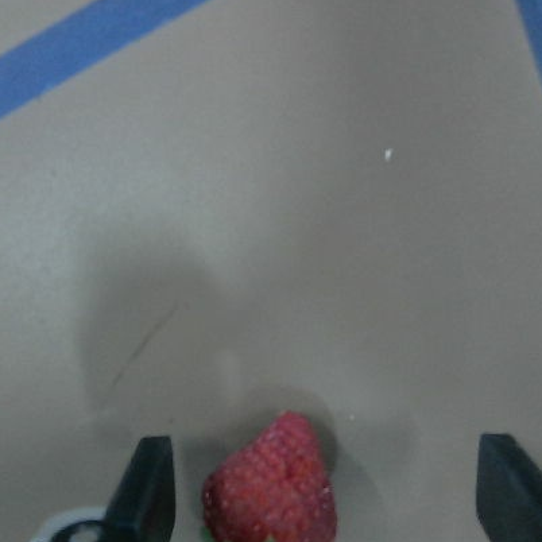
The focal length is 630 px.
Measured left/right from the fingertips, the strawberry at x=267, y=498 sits 1.4 cm left.
